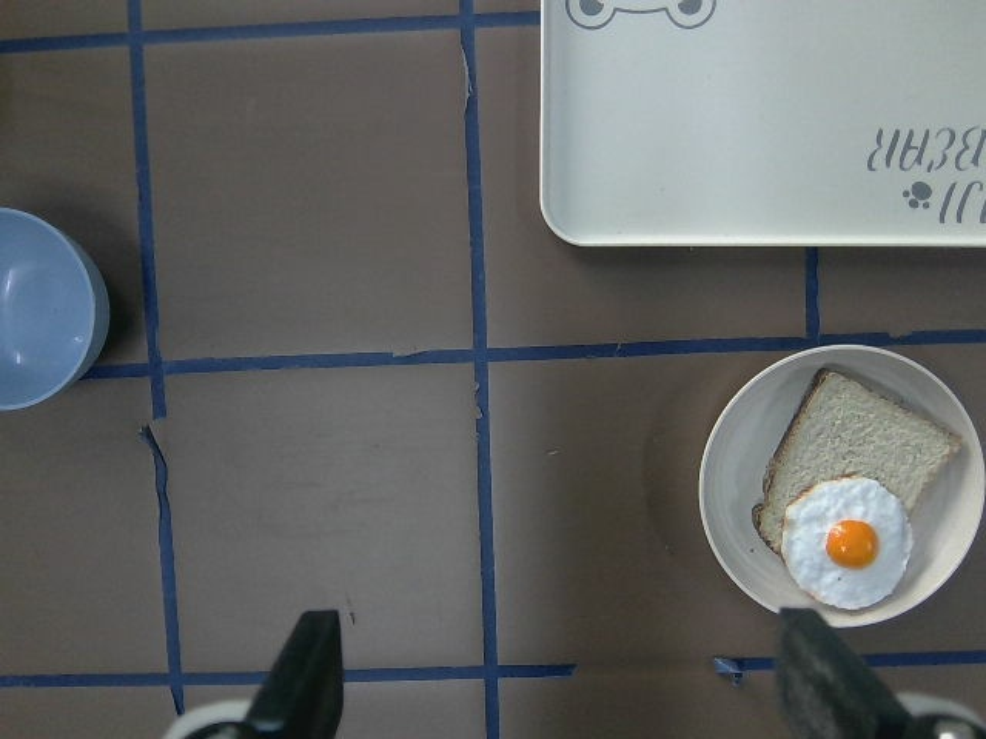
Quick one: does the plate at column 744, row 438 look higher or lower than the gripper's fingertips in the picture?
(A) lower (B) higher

B

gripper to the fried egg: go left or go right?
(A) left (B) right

B

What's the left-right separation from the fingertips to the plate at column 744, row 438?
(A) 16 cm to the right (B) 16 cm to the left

A

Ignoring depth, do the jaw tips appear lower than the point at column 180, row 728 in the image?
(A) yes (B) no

B

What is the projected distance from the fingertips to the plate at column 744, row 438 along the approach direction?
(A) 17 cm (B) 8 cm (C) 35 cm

C

